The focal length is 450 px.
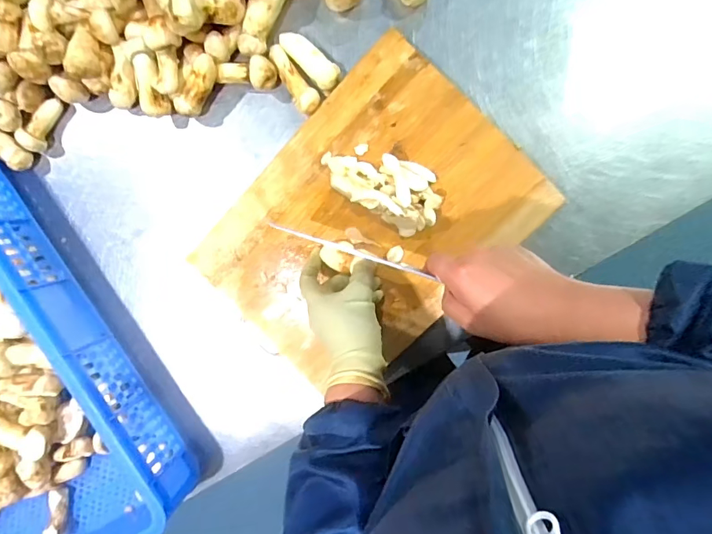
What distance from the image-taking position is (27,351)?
608 mm

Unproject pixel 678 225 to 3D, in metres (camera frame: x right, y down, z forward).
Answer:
(1.057, -0.137, 1.475)

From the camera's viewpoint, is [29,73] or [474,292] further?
[29,73]

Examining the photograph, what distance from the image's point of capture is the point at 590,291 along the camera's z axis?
341mm

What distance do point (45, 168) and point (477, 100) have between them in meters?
0.58

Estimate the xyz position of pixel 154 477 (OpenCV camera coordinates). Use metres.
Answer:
(-0.253, 0.264, 0.565)

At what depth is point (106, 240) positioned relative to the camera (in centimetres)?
61.3

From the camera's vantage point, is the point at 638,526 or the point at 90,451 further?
the point at 90,451

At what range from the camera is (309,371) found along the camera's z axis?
57.3 centimetres

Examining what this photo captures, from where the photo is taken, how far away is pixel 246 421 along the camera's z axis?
2.091 ft

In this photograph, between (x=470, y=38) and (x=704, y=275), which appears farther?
(x=470, y=38)

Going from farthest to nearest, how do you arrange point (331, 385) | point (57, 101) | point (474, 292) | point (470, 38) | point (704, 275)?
point (57, 101)
point (470, 38)
point (331, 385)
point (474, 292)
point (704, 275)

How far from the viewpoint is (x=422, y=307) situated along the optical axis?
54.8 cm

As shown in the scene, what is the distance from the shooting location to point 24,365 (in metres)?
0.60

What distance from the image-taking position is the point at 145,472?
1.827 ft

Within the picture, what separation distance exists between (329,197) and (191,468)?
0.43m

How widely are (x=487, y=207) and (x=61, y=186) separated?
0.57 meters

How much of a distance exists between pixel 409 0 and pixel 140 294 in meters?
0.50

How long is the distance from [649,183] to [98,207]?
694 mm

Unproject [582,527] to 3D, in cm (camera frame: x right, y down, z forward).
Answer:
(7.0, 8.1, 14.0)

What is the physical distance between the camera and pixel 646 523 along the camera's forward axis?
0.14 meters

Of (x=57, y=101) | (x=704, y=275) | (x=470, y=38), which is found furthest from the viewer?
(x=57, y=101)

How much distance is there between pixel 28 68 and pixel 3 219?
0.647 ft
